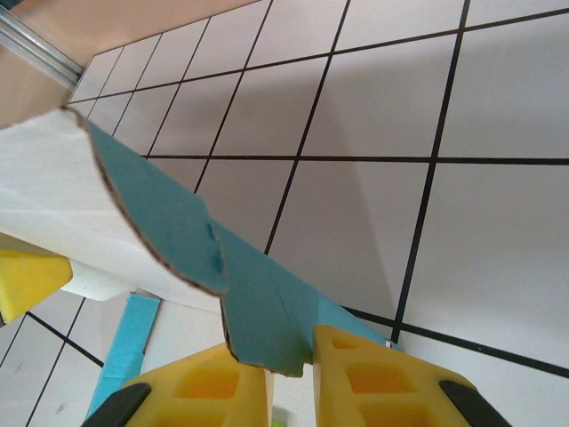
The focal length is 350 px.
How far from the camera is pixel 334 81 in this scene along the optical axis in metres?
0.28

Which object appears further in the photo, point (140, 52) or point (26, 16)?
point (26, 16)

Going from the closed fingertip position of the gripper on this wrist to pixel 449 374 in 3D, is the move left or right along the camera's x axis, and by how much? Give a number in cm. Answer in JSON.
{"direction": "right", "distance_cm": 2.9}

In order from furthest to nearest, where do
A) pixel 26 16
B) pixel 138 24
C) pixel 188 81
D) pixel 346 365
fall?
pixel 26 16
pixel 138 24
pixel 188 81
pixel 346 365

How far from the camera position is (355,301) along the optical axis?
0.20 meters

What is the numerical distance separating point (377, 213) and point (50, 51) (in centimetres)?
69.2

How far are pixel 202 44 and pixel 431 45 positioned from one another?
280 mm

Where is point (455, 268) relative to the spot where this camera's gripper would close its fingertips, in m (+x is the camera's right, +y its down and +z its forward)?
(0.088, -0.008, 0.090)

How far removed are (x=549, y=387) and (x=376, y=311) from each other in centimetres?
8.0

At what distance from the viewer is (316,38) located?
0.31 metres

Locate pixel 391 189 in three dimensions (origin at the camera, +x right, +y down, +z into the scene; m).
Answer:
(0.067, -0.017, 0.219)

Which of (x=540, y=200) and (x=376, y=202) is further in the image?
(x=376, y=202)

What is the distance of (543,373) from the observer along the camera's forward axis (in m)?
0.15

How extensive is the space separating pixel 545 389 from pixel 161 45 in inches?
20.85

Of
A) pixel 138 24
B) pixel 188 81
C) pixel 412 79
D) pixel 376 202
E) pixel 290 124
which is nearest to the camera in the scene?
pixel 376 202

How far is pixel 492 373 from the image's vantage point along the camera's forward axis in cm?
15.8

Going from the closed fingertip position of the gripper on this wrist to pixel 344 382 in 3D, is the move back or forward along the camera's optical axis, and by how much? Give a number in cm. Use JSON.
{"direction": "back", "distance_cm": 3.0}

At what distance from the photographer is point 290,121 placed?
29.0 cm

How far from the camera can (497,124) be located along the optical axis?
0.654 ft

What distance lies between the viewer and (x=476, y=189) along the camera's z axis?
7.56 inches

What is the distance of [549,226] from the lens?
0.551 ft

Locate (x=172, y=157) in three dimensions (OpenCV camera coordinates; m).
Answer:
(-0.114, -0.061, 0.359)

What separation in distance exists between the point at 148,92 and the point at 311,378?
0.40 m

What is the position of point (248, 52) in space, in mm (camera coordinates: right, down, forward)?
(-37, -168, 358)

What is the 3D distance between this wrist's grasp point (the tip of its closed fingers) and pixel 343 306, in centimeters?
12.0

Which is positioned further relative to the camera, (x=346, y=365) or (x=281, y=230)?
(x=281, y=230)

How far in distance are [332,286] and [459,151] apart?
0.11 meters
